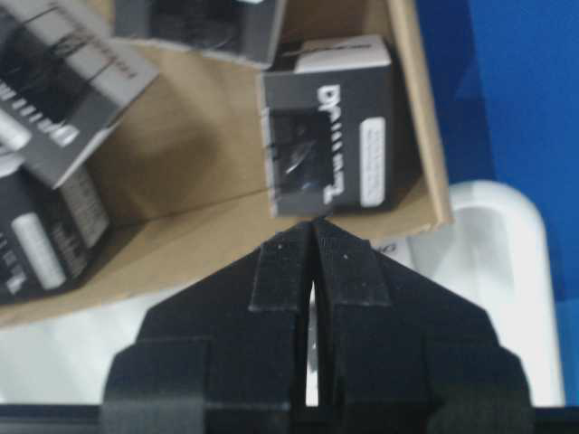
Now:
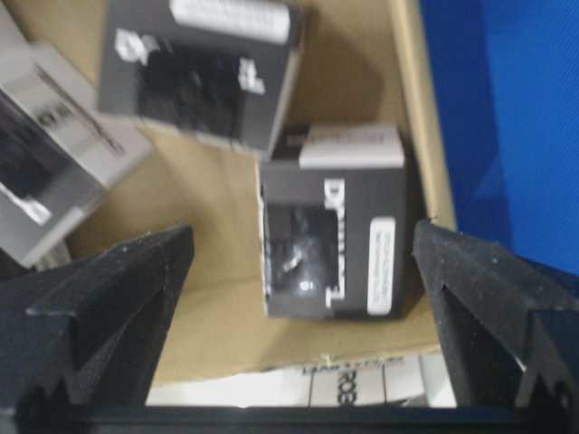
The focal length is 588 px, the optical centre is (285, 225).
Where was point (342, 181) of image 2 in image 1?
[335, 86]
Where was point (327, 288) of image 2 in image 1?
[327, 186]
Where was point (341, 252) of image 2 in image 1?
[337, 152]
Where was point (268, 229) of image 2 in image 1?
[273, 134]
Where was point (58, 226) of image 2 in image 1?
[86, 147]
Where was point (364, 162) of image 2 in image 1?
[353, 67]
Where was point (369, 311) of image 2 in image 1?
[363, 204]
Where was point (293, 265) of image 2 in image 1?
[296, 167]
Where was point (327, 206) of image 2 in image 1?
[322, 110]
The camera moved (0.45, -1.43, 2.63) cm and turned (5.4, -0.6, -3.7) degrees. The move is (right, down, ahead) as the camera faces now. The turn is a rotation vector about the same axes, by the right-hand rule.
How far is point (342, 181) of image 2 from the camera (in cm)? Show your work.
In image 1: (335, 86)
Lens distortion: small
Corrected for the turn = (335, 86) rotated by (-5.4, 0.6, 3.7) degrees = (347, 147)
Disparity in y = 147 - 181 = -34 px
Pixels from centre = 147 - 225 = -78 px
Depth = (focal length * move down - pixels from centre * move ahead) / disparity = (588 * (-1.43) - (-78) * 2.63) / (-34) = (-840.84 - (-205.14)) / (-34) = -635.7 / (-34) = 18.7 cm
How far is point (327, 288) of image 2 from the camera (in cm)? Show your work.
In image 1: (327, 186)
Lens distortion: small
Corrected for the turn = (327, 186) rotated by (-5.4, 0.6, 3.7) degrees = (334, 244)
Disparity in y = 244 - 288 = -44 px
Pixels from centre = 244 - 225 = 19 px
Depth = (focal length * move down - pixels from centre * move ahead) / disparity = (588 * (-1.43) - 19 * 2.63) / (-44) = (-840.84 - 49.97) / (-44) = -890.81 / (-44) = 20.2 cm
